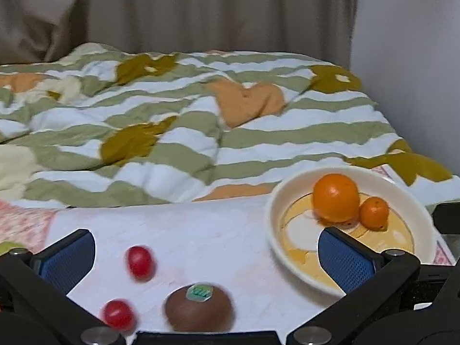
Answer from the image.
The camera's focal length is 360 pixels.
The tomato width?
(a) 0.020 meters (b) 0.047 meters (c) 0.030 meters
(c)
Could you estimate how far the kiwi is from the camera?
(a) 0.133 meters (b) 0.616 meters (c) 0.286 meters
(c)
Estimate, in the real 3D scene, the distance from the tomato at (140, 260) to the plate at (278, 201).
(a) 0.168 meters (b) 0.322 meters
(a)
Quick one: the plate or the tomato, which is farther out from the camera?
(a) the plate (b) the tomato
(a)
